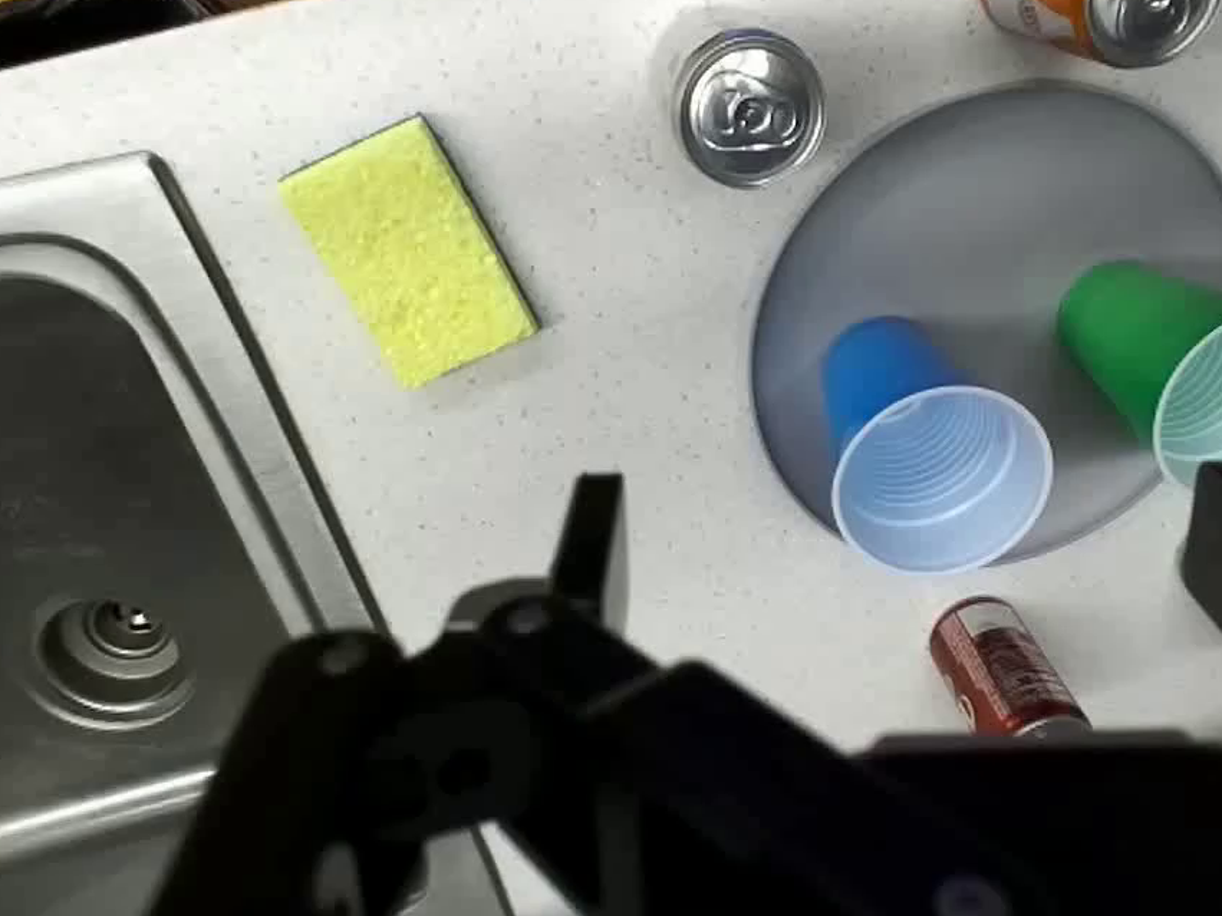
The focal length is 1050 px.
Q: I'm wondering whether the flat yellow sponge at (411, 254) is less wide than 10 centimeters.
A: yep
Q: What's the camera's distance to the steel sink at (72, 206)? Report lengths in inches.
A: about 17.9 inches
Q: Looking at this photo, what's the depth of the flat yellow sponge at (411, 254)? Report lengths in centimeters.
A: about 46.7 centimeters
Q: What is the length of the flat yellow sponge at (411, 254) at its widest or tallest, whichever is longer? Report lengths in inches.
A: about 4.3 inches
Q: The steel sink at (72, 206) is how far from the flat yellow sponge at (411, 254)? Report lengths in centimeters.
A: about 14.5 centimeters
